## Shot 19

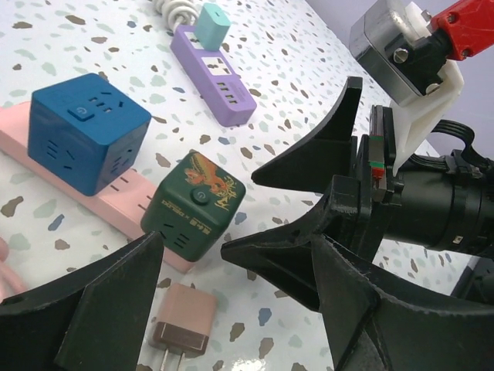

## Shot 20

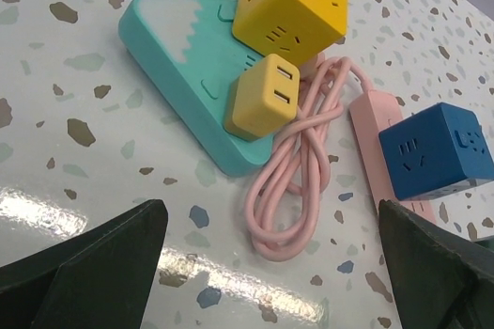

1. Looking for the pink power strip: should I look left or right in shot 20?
Right
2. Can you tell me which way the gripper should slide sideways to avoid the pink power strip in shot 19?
Right
